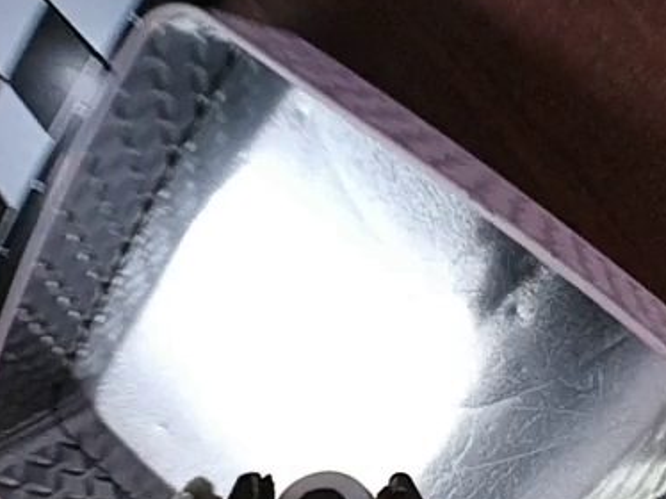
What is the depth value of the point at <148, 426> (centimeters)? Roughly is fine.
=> The point at <148, 426> is at a depth of 20 cm.
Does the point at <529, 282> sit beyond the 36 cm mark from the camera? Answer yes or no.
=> No
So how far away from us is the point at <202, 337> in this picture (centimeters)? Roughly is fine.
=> The point at <202, 337> is at a depth of 18 cm.
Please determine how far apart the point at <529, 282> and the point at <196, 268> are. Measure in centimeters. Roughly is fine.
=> Between the point at <529, 282> and the point at <196, 268>, the distance is 10 cm.
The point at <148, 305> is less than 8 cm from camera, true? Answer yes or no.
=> No
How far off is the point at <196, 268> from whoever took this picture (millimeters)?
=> The point at <196, 268> lies at roughly 178 mm from the camera.
